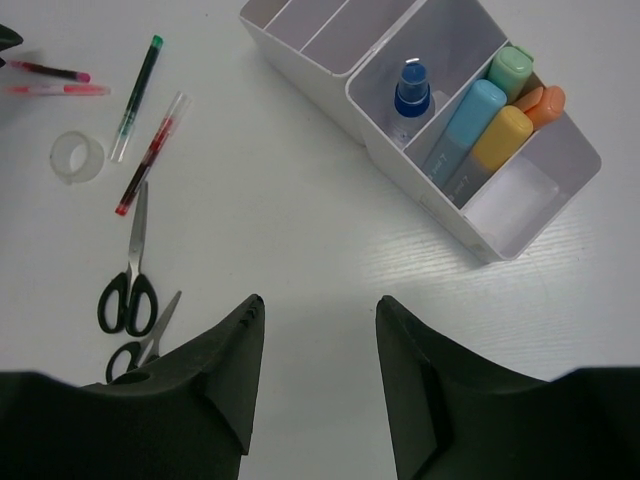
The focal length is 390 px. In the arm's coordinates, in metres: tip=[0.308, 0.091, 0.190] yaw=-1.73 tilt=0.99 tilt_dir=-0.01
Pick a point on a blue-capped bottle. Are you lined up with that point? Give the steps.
Blue-capped bottle: pixel (414, 107)
Going straight down, the gripper lands at: (373, 299)
Gap right in the picture ~ 0.040 m
Gap up in the picture ~ 0.121 m
Picture right, in the arm's axes = (cos(yaw), sin(yaw)) = (cos(-1.73), sin(-1.73)) = (-0.159, -0.987)
Picture up, in the arm's axes = (-sin(yaw), cos(yaw)) = (0.987, -0.159)
Move = gap right * picture right + gap up * picture up = 0.040 * (-0.159, -0.987) + 0.121 * (0.987, -0.159) = (0.113, -0.059) m
Target = tip + move = (0.308, 0.091) + (0.113, -0.059) = (0.421, 0.032) m
Distance to move = sqrt(0.113**2 + (-0.059)**2) = 0.127 m
Lined up (within 0.02 m)? 0.127 >= 0.02, so no
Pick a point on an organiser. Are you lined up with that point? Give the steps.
Organiser: pixel (343, 50)
Going straight down, the gripper lands at: (373, 299)
Gap right in the picture ~ -0.007 m
Gap up in the picture ~ 0.173 m
Picture right, in the arm's axes = (cos(yaw), sin(yaw)) = (cos(-1.73), sin(-1.73)) = (-0.159, -0.987)
Picture up, in the arm's axes = (-sin(yaw), cos(yaw)) = (0.987, -0.159)
Move = gap right * picture right + gap up * picture up = -0.007 * (-0.159, -0.987) + 0.173 * (0.987, -0.159) = (0.172, -0.021) m
Target = tip + move = (0.308, 0.091) + (0.172, -0.021) = (0.480, 0.070) m
Distance to move = sqrt(0.172**2 + (-0.021)**2) = 0.173 m
Lined up (within 0.02 m)? 0.173 >= 0.02, so no
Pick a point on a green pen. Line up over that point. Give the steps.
Green pen: pixel (125, 130)
Going straight down, the gripper lands at: (373, 299)
Gap right in the picture ~ -0.255 m
Gap up in the picture ~ 0.178 m
Picture right, in the arm's axes = (cos(yaw), sin(yaw)) = (cos(-1.73), sin(-1.73)) = (-0.159, -0.987)
Picture up, in the arm's axes = (-sin(yaw), cos(yaw)) = (0.987, -0.159)
Move = gap right * picture right + gap up * picture up = -0.255 * (-0.159, -0.987) + 0.178 * (0.987, -0.159) = (0.216, 0.223) m
Target = tip + move = (0.308, 0.091) + (0.216, 0.223) = (0.524, 0.314) m
Distance to move = sqrt(0.216**2 + 0.223**2) = 0.310 m
Already lined up (within 0.02 m)? 0.310 >= 0.02, so no
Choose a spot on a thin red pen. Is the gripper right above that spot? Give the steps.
Thin red pen: pixel (181, 102)
Going straight down, the gripper lands at: (373, 299)
Gap right in the picture ~ -0.191 m
Gap up in the picture ~ 0.202 m
Picture right, in the arm's axes = (cos(yaw), sin(yaw)) = (cos(-1.73), sin(-1.73)) = (-0.159, -0.987)
Picture up, in the arm's axes = (-sin(yaw), cos(yaw)) = (0.987, -0.159)
Move = gap right * picture right + gap up * picture up = -0.191 * (-0.159, -0.987) + 0.202 * (0.987, -0.159) = (0.230, 0.156) m
Target = tip + move = (0.308, 0.091) + (0.230, 0.156) = (0.538, 0.247) m
Distance to move = sqrt(0.230**2 + 0.156**2) = 0.278 m
Lined up (within 0.02 m)? 0.278 >= 0.02, so no
